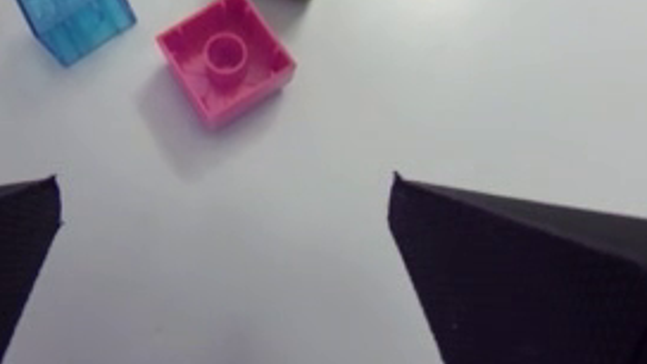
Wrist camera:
Out of the spot at 291,24 and the spot at 481,339, which is closer in? Format: JSON
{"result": "spot at 481,339"}

How far away does the spot at 279,358 sit from the point where this was shot? Give it in centimetres. Format: JSON
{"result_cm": 17.5}

camera distance: the spot at 362,303 less than the spot at 10,243? Format: JSON
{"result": false}

Give me the range from the camera to the spot at 3,339. Give it in centimetres. Format: JSON
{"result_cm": 7.9}

How far apart, point to point, are the spot at 134,270 and the spot at 481,339? Give it in centimetres. Format: JSON
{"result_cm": 12.2}

Can you tell how far the spot at 134,270 is from the camera? Give it in centimetres. Format: JSON
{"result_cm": 17.0}

